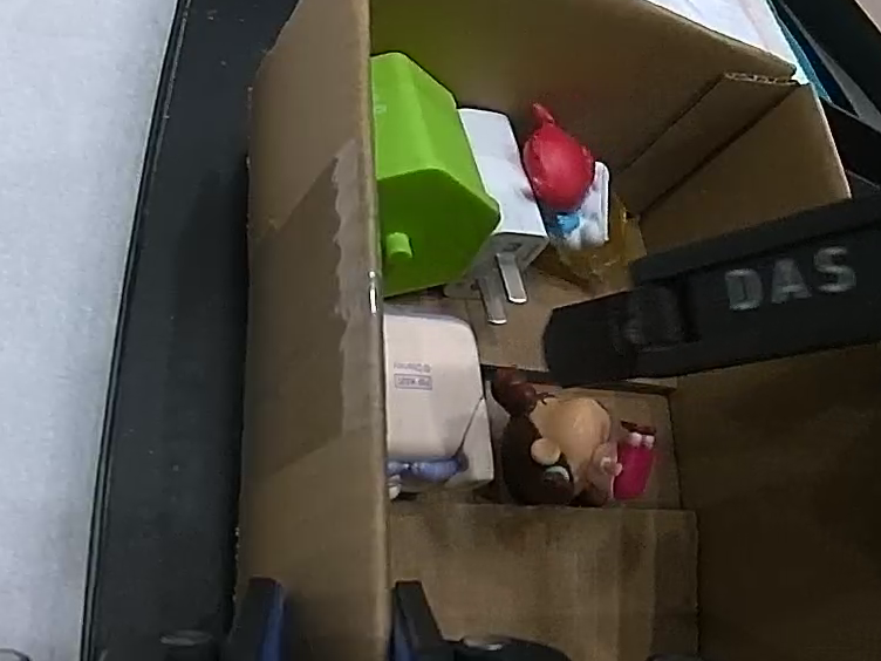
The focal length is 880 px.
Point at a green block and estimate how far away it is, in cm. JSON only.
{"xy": [441, 217], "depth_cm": 22.7}
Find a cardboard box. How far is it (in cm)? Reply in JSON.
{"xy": [799, 498], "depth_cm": 22.7}
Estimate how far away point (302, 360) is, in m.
0.18
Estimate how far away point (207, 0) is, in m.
0.29
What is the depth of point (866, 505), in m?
0.20
